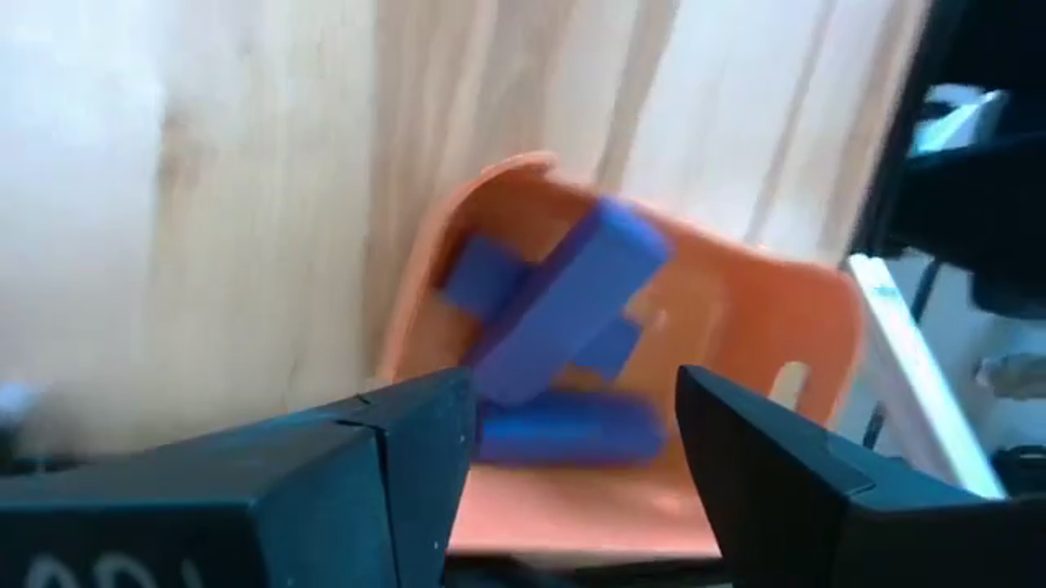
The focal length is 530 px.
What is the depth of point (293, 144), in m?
0.157
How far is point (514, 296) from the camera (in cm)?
17.3
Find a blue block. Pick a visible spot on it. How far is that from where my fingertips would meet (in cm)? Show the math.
Where the fingertips would meet: at (577, 391), depth ~ 11.0 cm
Blue block: at (608, 255), depth ~ 15.9 cm
Forward = object depth - fingertip depth = 15.9 - 11.0 = 4.9 cm
Right of the fingertips ~ 1.4 cm
Down from the fingertips ~ -3.2 cm
Straight-line distance = sqrt(forward**2 + right**2 + down**2) = sqrt(4.9**2 + 1.4**2 + (-3.2)**2) = 6.0 cm
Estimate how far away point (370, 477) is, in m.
0.056
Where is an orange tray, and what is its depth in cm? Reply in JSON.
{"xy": [739, 311], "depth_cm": 20.8}
